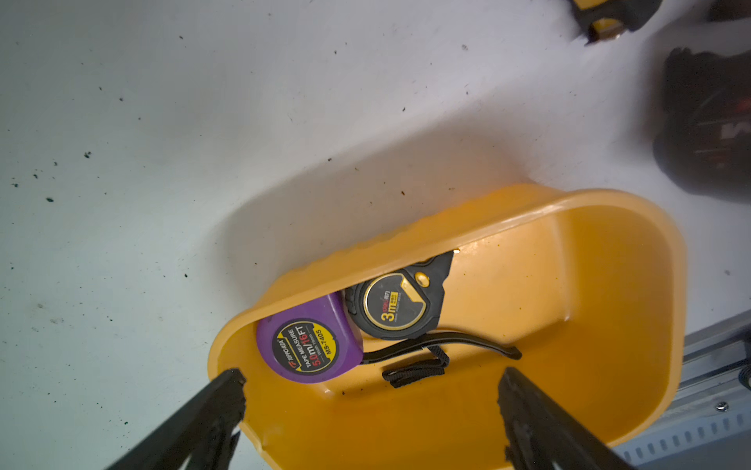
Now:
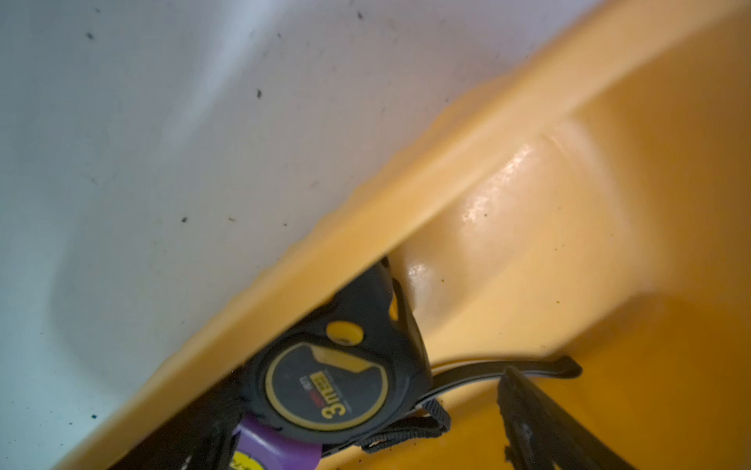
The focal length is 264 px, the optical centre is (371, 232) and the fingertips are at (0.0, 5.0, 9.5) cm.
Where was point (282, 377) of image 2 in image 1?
[378, 286]
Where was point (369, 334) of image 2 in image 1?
[430, 285]
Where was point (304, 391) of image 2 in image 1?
[382, 299]
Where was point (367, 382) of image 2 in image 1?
[413, 309]
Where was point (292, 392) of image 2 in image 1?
[376, 296]
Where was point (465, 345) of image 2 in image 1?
[462, 320]
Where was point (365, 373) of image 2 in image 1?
[416, 303]
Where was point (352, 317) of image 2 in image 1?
[427, 274]
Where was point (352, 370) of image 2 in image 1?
[411, 299]
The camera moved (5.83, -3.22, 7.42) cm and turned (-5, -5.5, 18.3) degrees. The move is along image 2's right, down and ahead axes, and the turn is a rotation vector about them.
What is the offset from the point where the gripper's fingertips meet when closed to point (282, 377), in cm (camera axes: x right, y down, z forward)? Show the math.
In image 1: (378, 286)
Lens distortion: small
Corrected for the turn = (378, 286) rotated by (5, 5.5, -18.3) degrees = (416, 254)
Disparity in x = 416 − 282 = 134 px
Pixels from centre = 416 − 371 = 45 px
Depth = (focal length × move right − pixels from centre × move ahead) / disparity = (264 × 5.83 − 45 × 7.42) / 134 = (1539.12 − 333.9) / 134 = 1205.22 / 134 = 9.0 cm
Right of the camera ≈ -3.1 cm
Down from the camera ≈ 4.7 cm
Offset = (right, down, depth) − fingertips = (-3.1, 4.7, 9.0) − (0.0, 5.0, 9.5) = (-3.1, -0.3, -0.5) cm
Between the fingers? maybe
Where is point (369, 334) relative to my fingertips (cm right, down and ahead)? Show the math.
In image 1: (430, 285)
Lens distortion: small
Corrected for the turn = (430, 285) rotated by (5, 5.5, -18.3) degrees = (467, 237)
Disparity in x = 467 − 369 = 98 px
Pixels from centre = 467 − 371 = 96 px
Depth = (focal length × move right − pixels from centre × move ahead) / disparity = (264 × 5.83 − 96 × 7.42) / 98 = (1539.12 − 712.32) / 98 = 826.8 / 98 = 8.4 cm
Right of the camera ≈ -0.1 cm
Down from the camera ≈ 3.1 cm
Offset = (right, down, depth) − fingertips = (-0.1, 3.1, 8.4) − (0.0, 5.0, 9.5) = (-0.1, -1.9, -1.1) cm
Between the fingers? no
